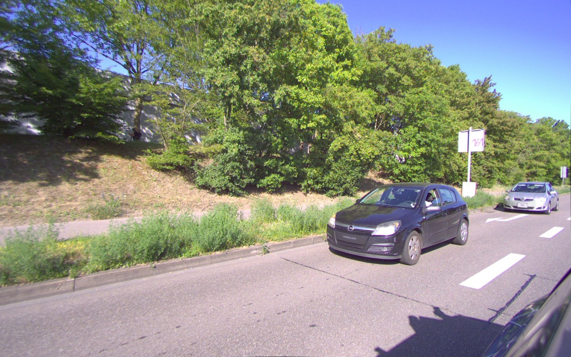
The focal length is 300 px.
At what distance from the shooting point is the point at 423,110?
19.4 metres

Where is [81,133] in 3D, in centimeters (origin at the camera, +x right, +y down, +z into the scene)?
(-716, -143, 1054)

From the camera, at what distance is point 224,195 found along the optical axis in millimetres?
11352

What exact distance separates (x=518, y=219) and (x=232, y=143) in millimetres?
11250

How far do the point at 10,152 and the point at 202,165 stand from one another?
603 cm

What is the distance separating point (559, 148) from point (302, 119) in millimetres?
61314

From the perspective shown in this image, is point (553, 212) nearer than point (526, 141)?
Yes

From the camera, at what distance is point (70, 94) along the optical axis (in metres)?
9.73

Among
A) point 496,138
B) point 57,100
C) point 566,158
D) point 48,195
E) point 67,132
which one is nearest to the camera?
point 48,195

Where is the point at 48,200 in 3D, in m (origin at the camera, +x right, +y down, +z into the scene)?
(-6.37, 0.66, 8.08)

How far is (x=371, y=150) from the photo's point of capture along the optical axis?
15.0m

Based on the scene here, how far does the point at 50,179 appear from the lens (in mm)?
8981

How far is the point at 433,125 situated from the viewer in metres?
19.6

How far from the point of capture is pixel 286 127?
1215cm

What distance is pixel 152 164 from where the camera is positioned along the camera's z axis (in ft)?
37.5

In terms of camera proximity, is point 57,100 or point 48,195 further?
point 57,100

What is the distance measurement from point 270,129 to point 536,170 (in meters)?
57.9

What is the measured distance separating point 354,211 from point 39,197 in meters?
8.37

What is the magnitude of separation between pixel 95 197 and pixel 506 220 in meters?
14.3

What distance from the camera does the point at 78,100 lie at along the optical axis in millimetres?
9820

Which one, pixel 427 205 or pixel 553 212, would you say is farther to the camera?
pixel 553 212

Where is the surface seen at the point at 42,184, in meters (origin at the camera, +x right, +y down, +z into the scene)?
(-7.02, 0.25, 8.66)

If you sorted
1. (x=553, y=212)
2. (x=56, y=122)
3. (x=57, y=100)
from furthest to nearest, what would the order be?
(x=553, y=212)
(x=56, y=122)
(x=57, y=100)
